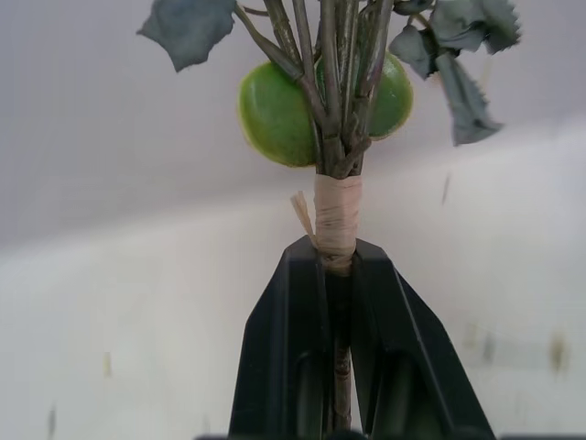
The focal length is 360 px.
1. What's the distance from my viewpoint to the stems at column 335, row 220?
Maybe 8.3 centimeters.
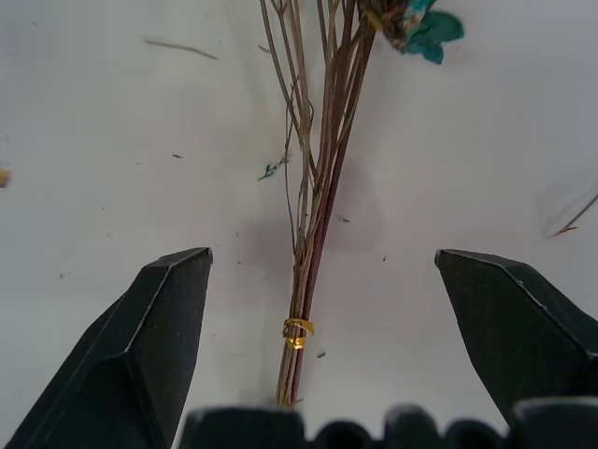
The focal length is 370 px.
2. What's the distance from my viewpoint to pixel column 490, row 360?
Maybe 8.1 centimeters.
